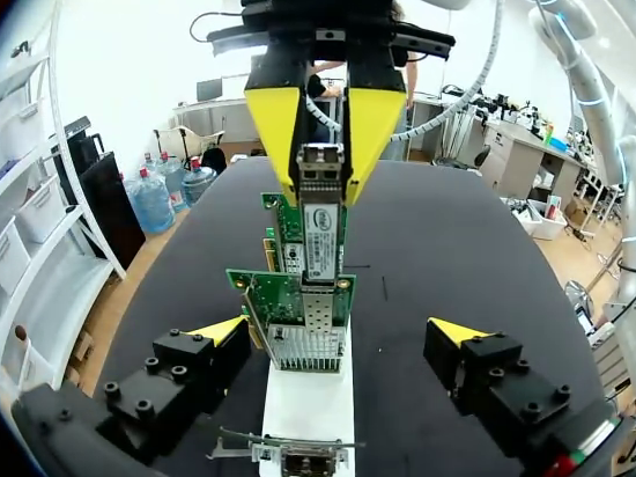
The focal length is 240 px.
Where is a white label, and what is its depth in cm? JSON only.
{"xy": [320, 215], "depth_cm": 9.9}
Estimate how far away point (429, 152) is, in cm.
269.7
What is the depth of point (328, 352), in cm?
16.3
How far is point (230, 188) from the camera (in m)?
0.480
